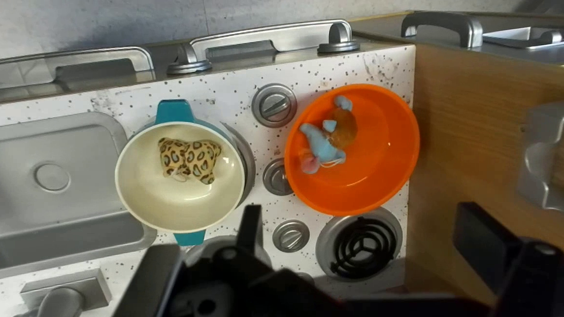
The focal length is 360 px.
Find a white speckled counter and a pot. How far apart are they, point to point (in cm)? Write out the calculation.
White speckled counter: at (227, 94), depth ~ 41.5 cm
Pot: at (184, 209), depth ~ 42.3 cm
Difference in the image plane ~ 14.5 cm
Depth difference = 42.3 - 41.5 = 0.8 cm
Total distance = sqrt(difference in the image plane**2 + depth difference**2) = sqrt(14.5**2 + 0.8**2) = 14.5 cm
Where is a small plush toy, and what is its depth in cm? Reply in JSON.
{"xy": [322, 146], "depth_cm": 42.4}
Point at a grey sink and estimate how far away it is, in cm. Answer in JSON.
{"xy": [87, 184], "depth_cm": 45.1}
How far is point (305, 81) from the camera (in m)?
0.42
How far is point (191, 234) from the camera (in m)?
0.45
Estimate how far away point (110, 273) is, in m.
0.48
